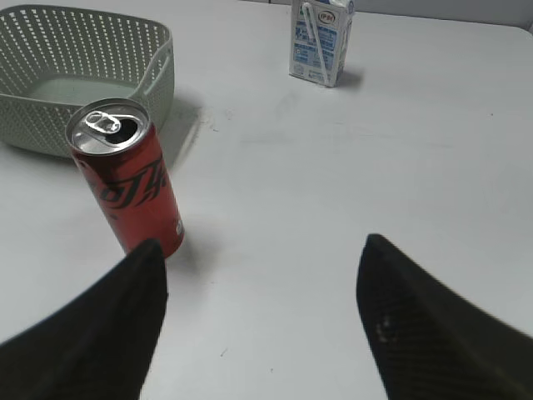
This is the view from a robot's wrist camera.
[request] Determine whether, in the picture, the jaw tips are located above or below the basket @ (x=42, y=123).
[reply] below
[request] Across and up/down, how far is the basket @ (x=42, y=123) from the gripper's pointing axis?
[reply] 204 millimeters to the left / 35 millimeters down
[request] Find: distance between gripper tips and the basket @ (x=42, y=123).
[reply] 351 millimeters
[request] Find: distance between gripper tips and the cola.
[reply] 188 millimeters
